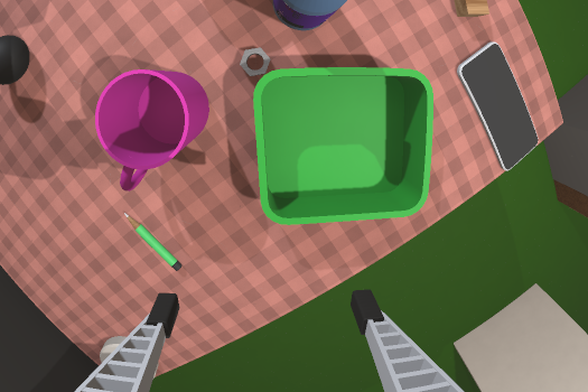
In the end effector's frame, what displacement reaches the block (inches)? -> Right by 8.5 in; up by 8.3 in; forward by 6.9 in.
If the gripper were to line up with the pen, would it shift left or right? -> Left.
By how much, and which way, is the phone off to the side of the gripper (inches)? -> Right by 10.7 in.
